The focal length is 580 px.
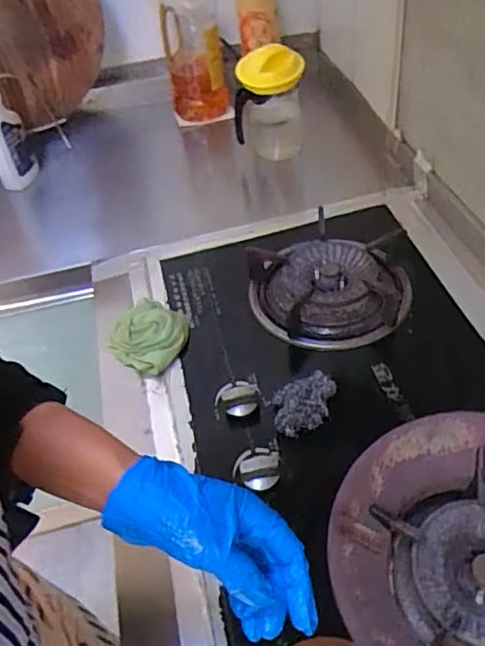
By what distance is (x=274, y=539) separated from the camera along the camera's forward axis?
0.363 meters

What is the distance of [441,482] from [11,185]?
86.7 centimetres

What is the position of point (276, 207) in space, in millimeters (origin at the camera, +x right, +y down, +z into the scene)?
(62, -209, 1047)

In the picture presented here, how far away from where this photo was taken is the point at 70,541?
1334 millimetres

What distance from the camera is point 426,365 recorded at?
3.414 ft

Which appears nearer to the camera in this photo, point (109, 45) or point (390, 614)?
point (390, 614)

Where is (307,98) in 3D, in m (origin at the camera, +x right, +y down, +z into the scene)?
(0.132, -0.453, 1.166)

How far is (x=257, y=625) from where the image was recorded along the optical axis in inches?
14.42

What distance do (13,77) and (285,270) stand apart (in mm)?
671

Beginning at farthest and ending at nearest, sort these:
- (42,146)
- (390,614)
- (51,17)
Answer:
1. (42,146)
2. (51,17)
3. (390,614)

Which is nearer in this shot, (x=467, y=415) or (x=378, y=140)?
(x=467, y=415)

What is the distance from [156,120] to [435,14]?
56.5cm

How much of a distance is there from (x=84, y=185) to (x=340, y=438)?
27.27 inches

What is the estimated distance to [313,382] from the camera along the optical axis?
2.080 ft

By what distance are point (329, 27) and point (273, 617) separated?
1112 mm

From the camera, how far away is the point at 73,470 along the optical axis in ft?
1.190

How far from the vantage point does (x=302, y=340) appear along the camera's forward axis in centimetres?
69.6

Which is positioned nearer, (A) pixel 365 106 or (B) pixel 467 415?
(B) pixel 467 415

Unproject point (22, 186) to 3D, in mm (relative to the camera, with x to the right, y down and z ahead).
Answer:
(-382, -238, 1031)

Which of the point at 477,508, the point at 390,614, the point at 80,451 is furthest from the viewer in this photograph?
the point at 477,508

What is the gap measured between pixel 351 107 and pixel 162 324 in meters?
0.640

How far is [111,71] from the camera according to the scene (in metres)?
1.198

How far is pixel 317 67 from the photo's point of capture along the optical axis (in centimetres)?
116.7
